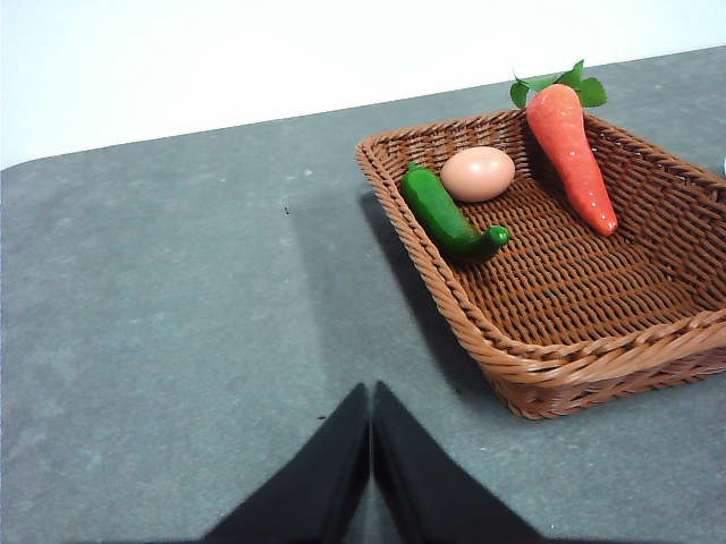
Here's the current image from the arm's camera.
Which has more distance from the camera: the carrot seen at (x=576, y=153) or the basket seen at (x=566, y=373)? Comparing the basket seen at (x=566, y=373) with the carrot seen at (x=576, y=153), the object at greater depth is the carrot.
Find the distance between the carrot seen at (x=576, y=153) and the spot at (x=512, y=467). As the crow flies, the carrot seen at (x=576, y=153) to the spot at (x=512, y=467) is 25.1 cm.
Which is nearer in depth, the spot at (x=312, y=258) or the spot at (x=684, y=296)? Of the spot at (x=312, y=258) and the spot at (x=684, y=296), the camera is closer to the spot at (x=684, y=296).
Range to the green cucumber seen at (x=448, y=215)? Relative to the camera, the green cucumber seen at (x=448, y=215) sits at a depth of 36.2 cm.
Which one is less deep in the scene, the spot at (x=500, y=460) or the pale egg-like ball seen at (x=479, y=175)? Of the two, the spot at (x=500, y=460) and the pale egg-like ball seen at (x=479, y=175), the one nearest the camera is the spot at (x=500, y=460).
Work out how far the spot at (x=170, y=441) is from the camera's viewpoint. From the viewpoint of this photo, the spot at (x=170, y=441) is 27.4 cm away.
At what distance from the camera does the spot at (x=512, y=467) appear? Along the camera's viewing axis, the spot at (x=512, y=467) is 24.0 cm out.
